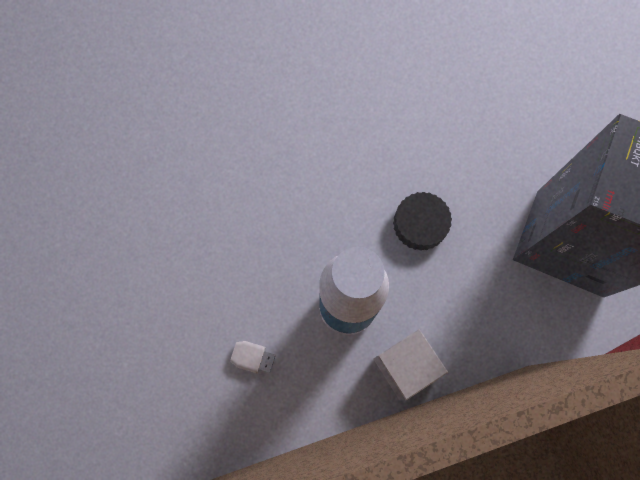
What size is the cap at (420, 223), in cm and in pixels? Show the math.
True size ≈ 4.6 cm
Opposite edges: (407, 245), (436, 197)
Apparent size = √((436 - 407)² + (245 - 197)²) = 56 px
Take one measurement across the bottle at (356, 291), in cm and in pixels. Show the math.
True size ≈ 4.3 cm
Opposite edges: (319, 291), (388, 291)
Apparent size = 388 - 319 = 69 px
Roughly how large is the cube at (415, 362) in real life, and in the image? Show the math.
True size ≈ 3.9 cm
Opposite edges: (387, 381), (433, 351)
Apparent size = √((433 - 387)² + (381 - 351)²) = 55 px
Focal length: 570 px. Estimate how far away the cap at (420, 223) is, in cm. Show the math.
Distance = focal length · true size / apparent size = 570 · 4.6 / 56 = 46.8 cm
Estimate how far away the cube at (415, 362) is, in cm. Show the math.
Distance = focal length · true size / apparent size = 570 · 3.9 / 55 = 40.4 cm
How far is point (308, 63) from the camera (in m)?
0.508
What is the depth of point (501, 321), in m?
0.447
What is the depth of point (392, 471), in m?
0.212
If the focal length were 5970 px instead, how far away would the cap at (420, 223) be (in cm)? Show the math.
Distance = focal length · true size / apparent size = 5970 · 4.6 / 56 = 490.4 cm
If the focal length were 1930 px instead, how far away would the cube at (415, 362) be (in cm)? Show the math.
Distance = focal length · true size / apparent size = 1930 · 3.9 / 55 = 136.9 cm
